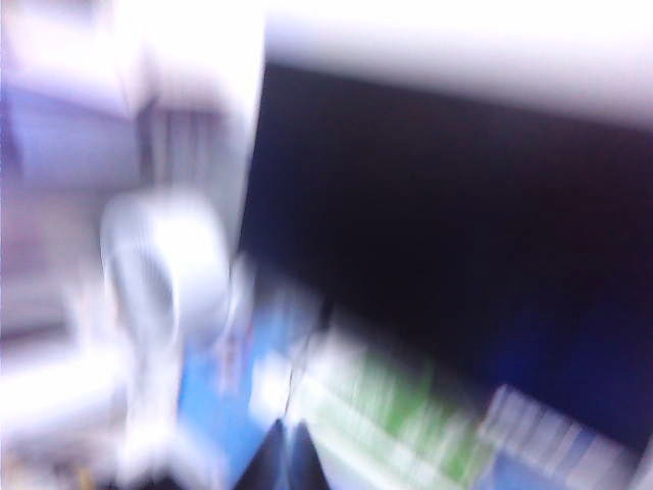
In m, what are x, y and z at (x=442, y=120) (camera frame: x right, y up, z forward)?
(0.105, 0.117, 0.444)

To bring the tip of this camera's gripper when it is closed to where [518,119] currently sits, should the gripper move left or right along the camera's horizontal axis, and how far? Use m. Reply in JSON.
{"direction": "right", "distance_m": 0.169}

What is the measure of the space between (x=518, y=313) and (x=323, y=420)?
25.8 centimetres

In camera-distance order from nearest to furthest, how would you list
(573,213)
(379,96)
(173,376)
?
1. (573,213)
2. (379,96)
3. (173,376)

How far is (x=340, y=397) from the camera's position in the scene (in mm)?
591

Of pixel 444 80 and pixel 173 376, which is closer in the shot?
pixel 444 80

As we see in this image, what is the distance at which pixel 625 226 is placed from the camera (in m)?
0.368

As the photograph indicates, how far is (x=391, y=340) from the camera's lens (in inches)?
21.34

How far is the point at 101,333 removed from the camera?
2.488ft

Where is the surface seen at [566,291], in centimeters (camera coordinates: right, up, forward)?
(20.5, -4.2, 40.8)

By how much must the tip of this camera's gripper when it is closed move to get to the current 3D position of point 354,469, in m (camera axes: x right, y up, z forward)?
(0.032, -0.201, 0.398)

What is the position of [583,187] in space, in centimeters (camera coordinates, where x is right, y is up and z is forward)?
(20.4, 4.6, 38.0)

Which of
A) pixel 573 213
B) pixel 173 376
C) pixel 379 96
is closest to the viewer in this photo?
pixel 573 213

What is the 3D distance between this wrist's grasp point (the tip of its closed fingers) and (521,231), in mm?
374

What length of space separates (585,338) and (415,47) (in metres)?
0.308

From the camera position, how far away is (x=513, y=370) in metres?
0.457

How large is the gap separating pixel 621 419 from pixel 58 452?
61.8cm

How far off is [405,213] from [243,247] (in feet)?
0.912

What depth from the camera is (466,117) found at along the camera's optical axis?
0.429m

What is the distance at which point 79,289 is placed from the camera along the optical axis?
789mm

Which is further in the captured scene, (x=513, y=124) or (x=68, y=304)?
(x=68, y=304)

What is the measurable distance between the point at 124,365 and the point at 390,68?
0.566m

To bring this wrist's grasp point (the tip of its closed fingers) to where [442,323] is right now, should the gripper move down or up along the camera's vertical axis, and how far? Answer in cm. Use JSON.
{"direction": "down", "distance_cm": 4.8}

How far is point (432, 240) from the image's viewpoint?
0.479 metres

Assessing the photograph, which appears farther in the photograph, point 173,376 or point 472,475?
point 173,376

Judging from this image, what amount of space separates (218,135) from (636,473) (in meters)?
0.740

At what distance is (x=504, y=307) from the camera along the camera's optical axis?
0.447 metres
